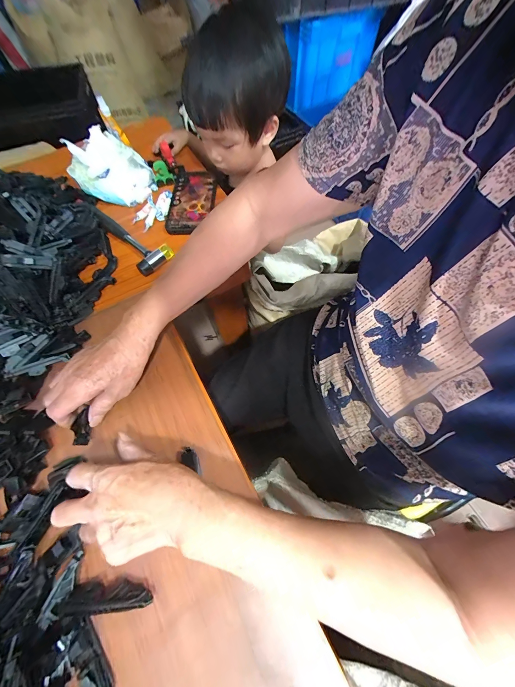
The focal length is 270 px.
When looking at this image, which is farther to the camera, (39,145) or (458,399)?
(39,145)

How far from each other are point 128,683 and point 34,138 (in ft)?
6.09

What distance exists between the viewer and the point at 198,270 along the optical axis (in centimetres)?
31.5

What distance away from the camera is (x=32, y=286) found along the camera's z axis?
36.4 cm

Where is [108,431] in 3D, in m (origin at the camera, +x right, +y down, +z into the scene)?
(-0.185, 0.108, 0.331)

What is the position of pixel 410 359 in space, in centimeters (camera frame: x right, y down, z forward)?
(14.4, 1.5, 25.6)

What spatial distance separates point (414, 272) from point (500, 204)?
0.262ft

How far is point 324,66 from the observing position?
115.0 cm

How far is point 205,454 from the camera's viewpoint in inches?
12.70

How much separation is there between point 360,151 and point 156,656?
0.48 m

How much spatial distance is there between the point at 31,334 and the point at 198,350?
0.70 meters

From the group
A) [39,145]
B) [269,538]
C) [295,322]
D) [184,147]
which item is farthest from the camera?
[39,145]

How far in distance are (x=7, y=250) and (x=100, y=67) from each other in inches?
85.87

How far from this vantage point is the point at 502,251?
0.539ft

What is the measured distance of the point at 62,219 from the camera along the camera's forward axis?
1.414ft

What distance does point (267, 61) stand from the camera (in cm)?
37.4

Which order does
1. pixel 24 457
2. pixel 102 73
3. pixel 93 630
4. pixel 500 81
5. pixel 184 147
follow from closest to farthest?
pixel 500 81, pixel 93 630, pixel 24 457, pixel 184 147, pixel 102 73

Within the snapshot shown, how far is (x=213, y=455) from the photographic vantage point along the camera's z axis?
323 millimetres

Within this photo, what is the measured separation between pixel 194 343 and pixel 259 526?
2.827 feet

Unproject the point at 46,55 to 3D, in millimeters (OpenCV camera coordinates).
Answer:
(-1012, -1383, 1246)

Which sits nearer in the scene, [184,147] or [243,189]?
[243,189]

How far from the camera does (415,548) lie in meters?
0.22

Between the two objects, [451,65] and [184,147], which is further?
[184,147]
